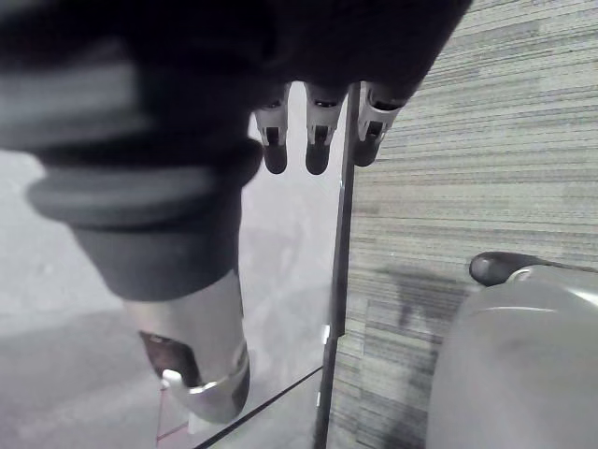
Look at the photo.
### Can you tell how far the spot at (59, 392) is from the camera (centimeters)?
23.2 cm

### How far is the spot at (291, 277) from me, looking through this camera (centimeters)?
49.7 cm

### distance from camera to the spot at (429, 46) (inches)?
2.8 in

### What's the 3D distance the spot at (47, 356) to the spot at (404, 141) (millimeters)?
686 mm

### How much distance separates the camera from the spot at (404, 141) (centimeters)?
63.9 cm

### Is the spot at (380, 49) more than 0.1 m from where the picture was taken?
no

